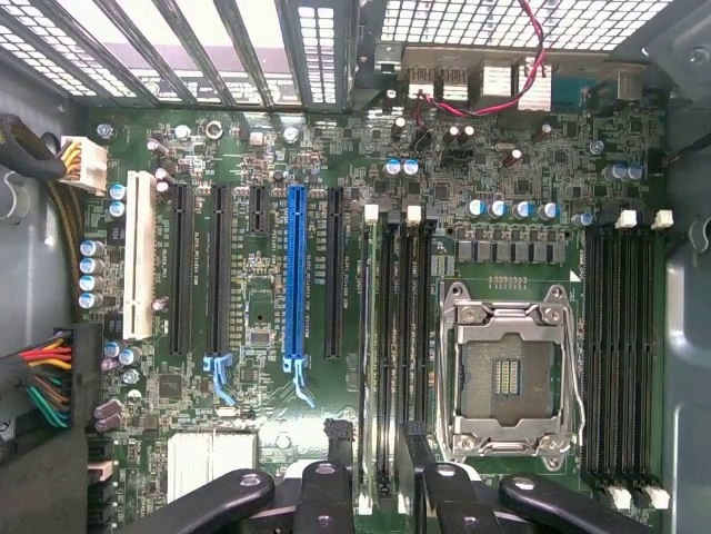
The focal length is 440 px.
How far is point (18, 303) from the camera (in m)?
0.20
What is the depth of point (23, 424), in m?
0.20
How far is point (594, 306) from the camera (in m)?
0.24
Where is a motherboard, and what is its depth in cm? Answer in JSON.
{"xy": [376, 269], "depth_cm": 23.7}
